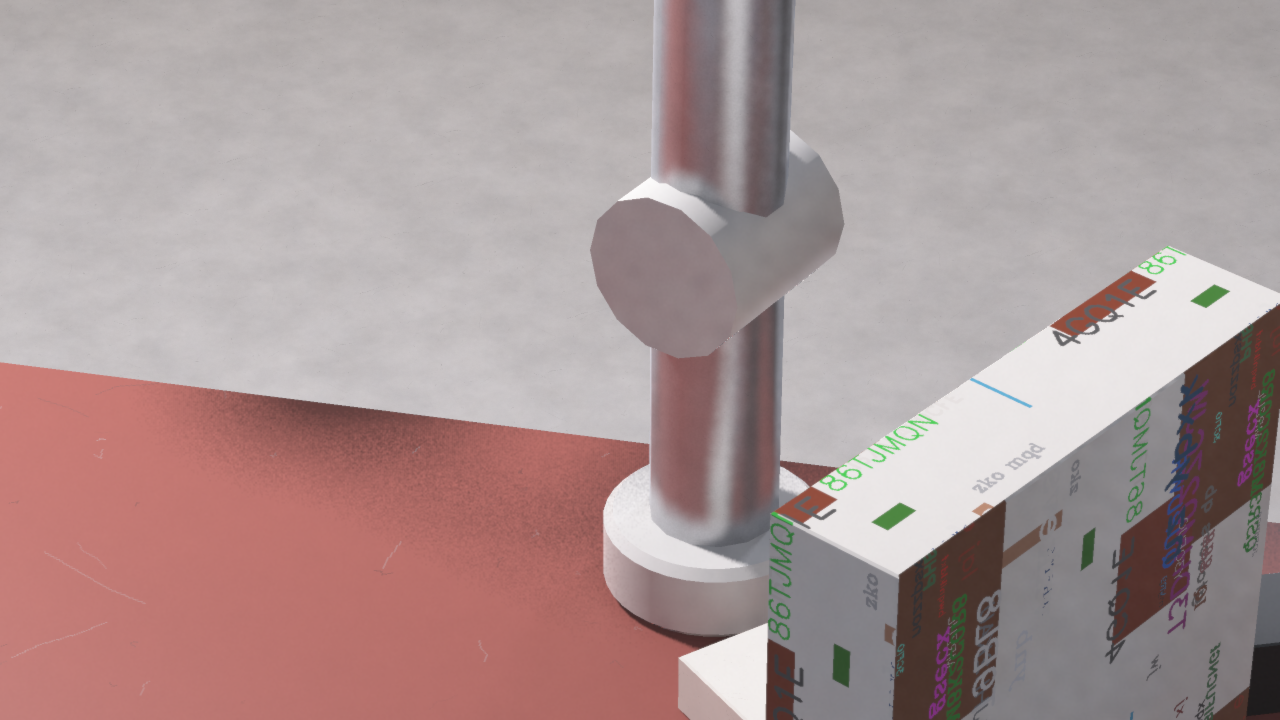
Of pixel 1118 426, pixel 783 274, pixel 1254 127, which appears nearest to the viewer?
pixel 1118 426

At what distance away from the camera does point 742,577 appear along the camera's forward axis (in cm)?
163.5

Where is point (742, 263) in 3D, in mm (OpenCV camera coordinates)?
(40, -38, 1552)

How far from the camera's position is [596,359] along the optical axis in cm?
354.2

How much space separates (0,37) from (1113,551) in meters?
2.89

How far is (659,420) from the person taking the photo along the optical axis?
1.63 meters

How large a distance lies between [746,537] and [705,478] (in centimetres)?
3.6

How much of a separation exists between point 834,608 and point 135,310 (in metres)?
2.45

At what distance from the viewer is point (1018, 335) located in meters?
3.58

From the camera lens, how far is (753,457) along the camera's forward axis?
1.63 meters

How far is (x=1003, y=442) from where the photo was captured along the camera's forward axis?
124.7 cm

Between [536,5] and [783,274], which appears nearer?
[783,274]

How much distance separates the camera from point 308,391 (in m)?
3.50

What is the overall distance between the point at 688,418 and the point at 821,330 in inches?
77.69

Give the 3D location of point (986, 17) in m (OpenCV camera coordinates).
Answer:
(0.355, -0.351, 4.075)

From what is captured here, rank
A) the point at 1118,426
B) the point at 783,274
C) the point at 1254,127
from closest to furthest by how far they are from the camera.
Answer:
the point at 1118,426, the point at 783,274, the point at 1254,127

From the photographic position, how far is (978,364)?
353.7cm

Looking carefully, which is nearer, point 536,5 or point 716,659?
point 716,659

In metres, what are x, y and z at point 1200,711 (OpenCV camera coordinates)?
(0.195, 0.123, 1.385)

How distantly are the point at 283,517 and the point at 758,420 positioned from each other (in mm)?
232

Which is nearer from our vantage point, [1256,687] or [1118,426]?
[1118,426]

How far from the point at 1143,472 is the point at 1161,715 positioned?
0.384 ft

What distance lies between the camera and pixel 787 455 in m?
3.42
